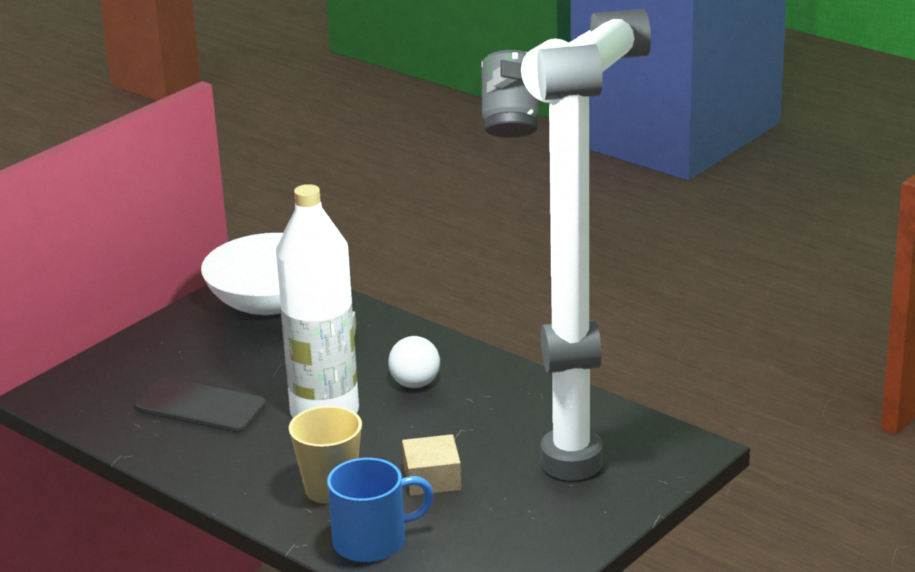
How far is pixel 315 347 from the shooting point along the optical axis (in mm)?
2384

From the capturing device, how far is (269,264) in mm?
2779

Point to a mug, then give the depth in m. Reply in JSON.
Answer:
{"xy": [370, 508], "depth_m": 2.160}

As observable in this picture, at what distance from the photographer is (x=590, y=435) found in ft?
7.679

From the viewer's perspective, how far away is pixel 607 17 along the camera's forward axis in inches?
90.16

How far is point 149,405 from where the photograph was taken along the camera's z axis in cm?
248.4

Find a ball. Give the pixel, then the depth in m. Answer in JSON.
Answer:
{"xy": [414, 362], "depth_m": 2.472}

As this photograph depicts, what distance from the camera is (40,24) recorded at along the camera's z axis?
540.7cm

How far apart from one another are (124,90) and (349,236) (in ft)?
3.441

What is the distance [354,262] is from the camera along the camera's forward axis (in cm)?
412.7

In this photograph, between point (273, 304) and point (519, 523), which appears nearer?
point (519, 523)

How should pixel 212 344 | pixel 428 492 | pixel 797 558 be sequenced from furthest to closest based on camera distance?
pixel 797 558 > pixel 212 344 > pixel 428 492

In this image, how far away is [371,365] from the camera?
101.06 inches

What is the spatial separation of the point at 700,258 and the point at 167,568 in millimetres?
1518

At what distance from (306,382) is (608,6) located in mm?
2147

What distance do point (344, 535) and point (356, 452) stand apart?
12.5 centimetres

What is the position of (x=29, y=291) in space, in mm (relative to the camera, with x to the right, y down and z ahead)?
(-583, 7, 2637)

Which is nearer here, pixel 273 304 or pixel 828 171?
pixel 273 304

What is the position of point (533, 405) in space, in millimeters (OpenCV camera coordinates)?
(97, 152, 2468)
